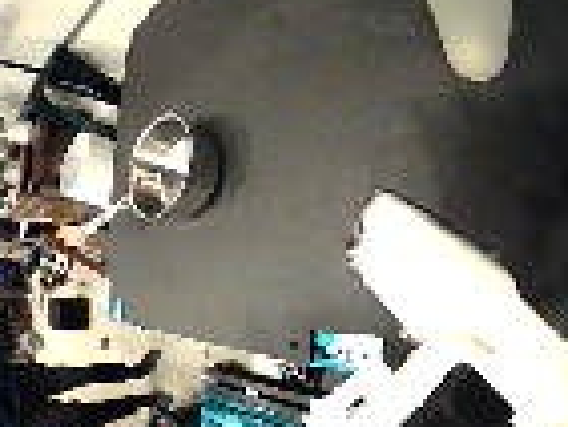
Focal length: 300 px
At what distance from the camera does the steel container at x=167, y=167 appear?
The depth is 575mm.
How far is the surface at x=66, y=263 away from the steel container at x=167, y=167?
The distance is about 2700mm.
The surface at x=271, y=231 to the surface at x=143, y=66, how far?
It's about 645mm.
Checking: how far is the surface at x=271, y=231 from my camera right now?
Looks like 442mm.
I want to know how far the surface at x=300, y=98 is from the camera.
454mm, roughly.
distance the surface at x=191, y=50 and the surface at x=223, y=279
Roughly 509mm.
